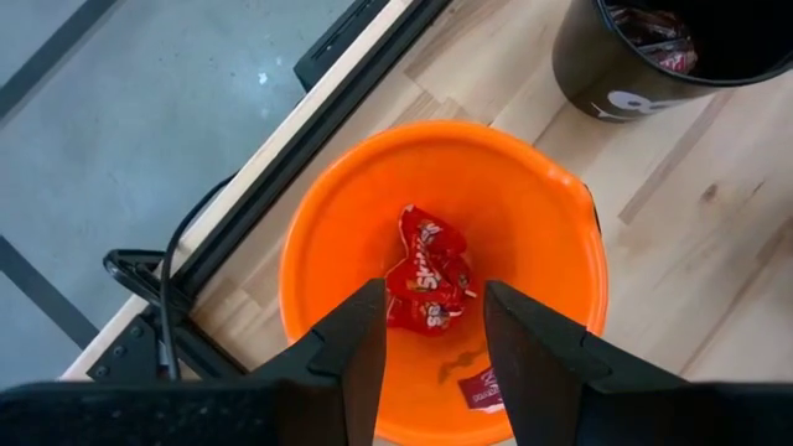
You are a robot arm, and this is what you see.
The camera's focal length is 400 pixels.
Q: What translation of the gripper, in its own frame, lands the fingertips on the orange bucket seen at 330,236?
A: left: 5.1 cm / down: 2.9 cm / forward: 12.0 cm
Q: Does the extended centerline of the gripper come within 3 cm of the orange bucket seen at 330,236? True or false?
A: false
